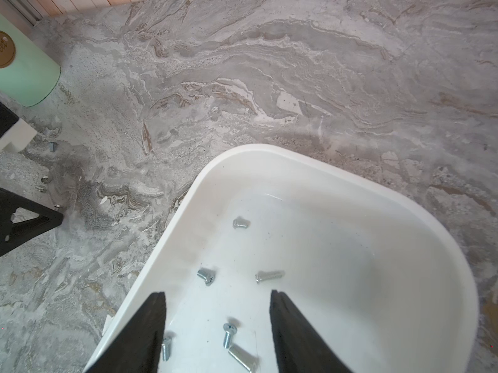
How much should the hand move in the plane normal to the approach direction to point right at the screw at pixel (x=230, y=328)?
right by 0.9 centimeters, down by 9.6 centimeters
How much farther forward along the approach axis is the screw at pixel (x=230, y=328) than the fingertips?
4.6 centimeters
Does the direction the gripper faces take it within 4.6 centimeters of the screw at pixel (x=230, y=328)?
no
